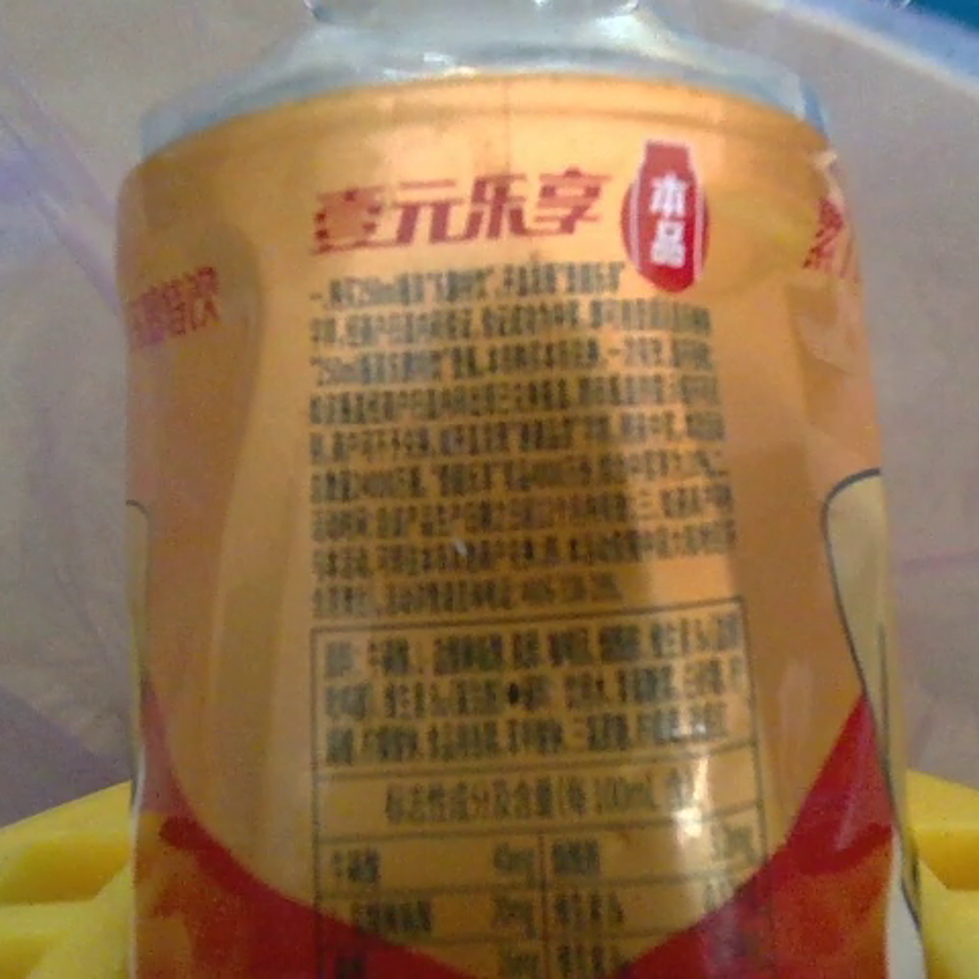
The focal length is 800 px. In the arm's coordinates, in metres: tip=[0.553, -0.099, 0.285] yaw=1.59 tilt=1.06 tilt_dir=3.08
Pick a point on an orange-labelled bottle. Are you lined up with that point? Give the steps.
Orange-labelled bottle: pixel (504, 531)
Where the gripper would land, going straight down: (536, 786)
Error right in the picture ≈ -0.008 m
Error up in the picture ≈ 0.004 m
Picture right, in the arm's axes = (cos(yaw), sin(yaw)) = (cos(1.59), sin(1.59)) = (-0.019, 1.000)
Picture up, in the arm's axes = (-sin(yaw), cos(yaw)) = (-1.000, -0.019)
Move = error right × picture right + error up × picture up = -0.008 × (-0.019, 1.000) + 0.004 × (-1.000, -0.019) = (-0.004, -0.008) m
Target = tip + move = (0.553, -0.099) + (-0.004, -0.008) = (0.549, -0.107) m
Distance to move = √((-0.004)² + (-0.008)²) = 0.009 m
Lined up (within 0.02 m)? 0.009 < 0.02, so yes
